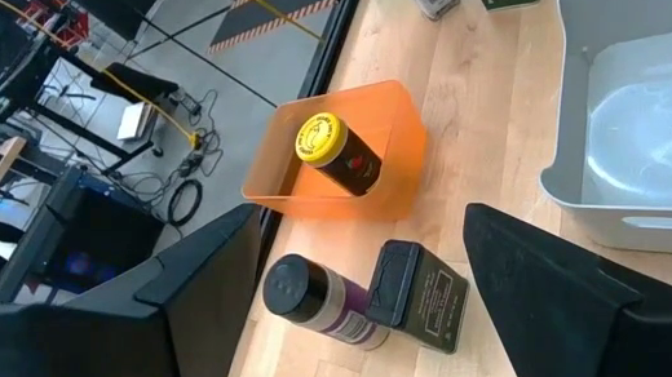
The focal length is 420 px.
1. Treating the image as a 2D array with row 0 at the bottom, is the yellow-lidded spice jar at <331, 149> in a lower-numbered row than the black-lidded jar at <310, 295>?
no
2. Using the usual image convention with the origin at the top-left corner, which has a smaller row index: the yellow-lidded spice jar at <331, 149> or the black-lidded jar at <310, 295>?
the yellow-lidded spice jar
